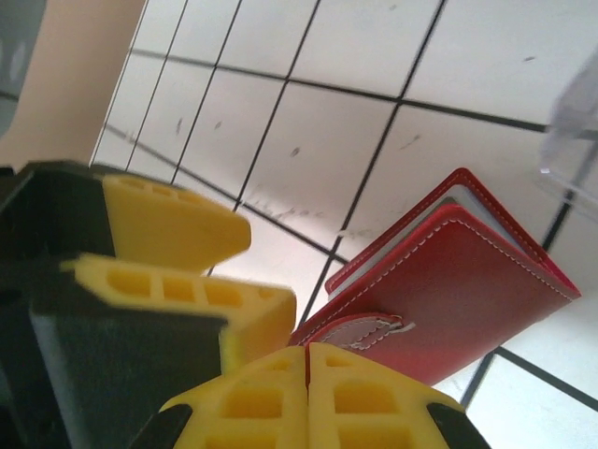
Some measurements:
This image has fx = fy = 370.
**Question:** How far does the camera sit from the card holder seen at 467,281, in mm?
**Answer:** approximately 117 mm

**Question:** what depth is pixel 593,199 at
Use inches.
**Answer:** approximately 6.0 in

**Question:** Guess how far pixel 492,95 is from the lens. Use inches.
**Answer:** approximately 7.3 in

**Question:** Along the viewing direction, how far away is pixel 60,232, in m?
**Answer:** approximately 0.140 m

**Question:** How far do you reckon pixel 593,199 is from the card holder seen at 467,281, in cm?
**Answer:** approximately 8.3 cm

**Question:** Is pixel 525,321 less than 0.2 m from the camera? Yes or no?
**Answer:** yes

